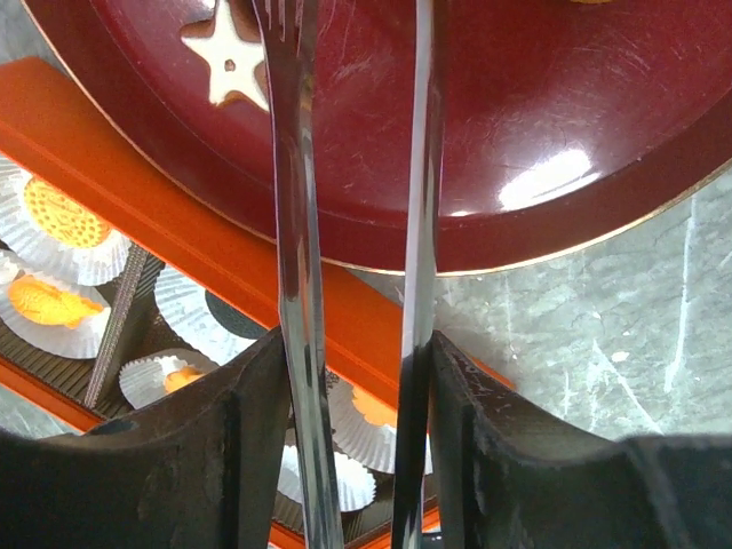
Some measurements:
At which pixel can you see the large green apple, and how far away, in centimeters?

large green apple not found

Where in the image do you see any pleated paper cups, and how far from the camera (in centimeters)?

(5, 189), 27 cm

